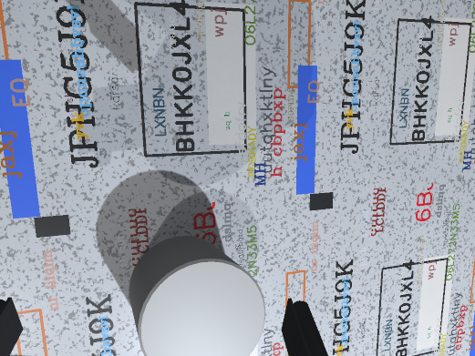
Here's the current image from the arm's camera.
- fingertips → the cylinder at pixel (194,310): 55 millimeters
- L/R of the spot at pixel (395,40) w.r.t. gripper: right
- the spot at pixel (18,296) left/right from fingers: left: 73 millimeters
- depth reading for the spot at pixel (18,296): 168 millimeters
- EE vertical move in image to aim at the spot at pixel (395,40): up
